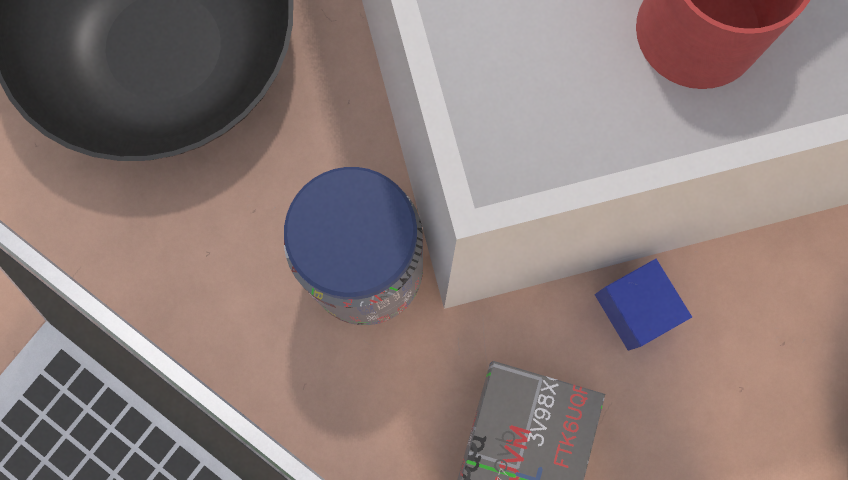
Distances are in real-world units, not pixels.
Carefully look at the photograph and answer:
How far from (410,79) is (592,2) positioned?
0.276m

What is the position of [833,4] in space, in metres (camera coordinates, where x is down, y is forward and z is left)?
(-0.159, 0.580, -0.276)

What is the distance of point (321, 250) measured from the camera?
16.93 inches

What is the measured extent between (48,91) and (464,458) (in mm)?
347

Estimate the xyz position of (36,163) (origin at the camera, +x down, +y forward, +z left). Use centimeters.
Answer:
(-5.0, 56.2, 25.3)

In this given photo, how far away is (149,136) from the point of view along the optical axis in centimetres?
54.9

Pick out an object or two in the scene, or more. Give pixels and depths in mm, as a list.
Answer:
- block (643, 305): 509 mm

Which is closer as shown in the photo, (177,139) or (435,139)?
(435,139)

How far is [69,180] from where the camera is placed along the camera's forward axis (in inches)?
22.04

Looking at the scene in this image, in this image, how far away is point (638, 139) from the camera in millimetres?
562

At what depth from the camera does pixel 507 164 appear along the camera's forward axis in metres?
0.558

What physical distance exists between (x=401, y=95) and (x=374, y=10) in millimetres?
71

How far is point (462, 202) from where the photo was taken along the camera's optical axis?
12.99 inches

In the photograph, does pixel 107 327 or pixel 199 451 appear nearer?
pixel 107 327

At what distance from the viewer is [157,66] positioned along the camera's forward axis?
0.571 meters

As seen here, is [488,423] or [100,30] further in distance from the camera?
[100,30]

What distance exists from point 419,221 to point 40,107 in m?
0.259

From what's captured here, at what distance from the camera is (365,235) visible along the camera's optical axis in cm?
43.1
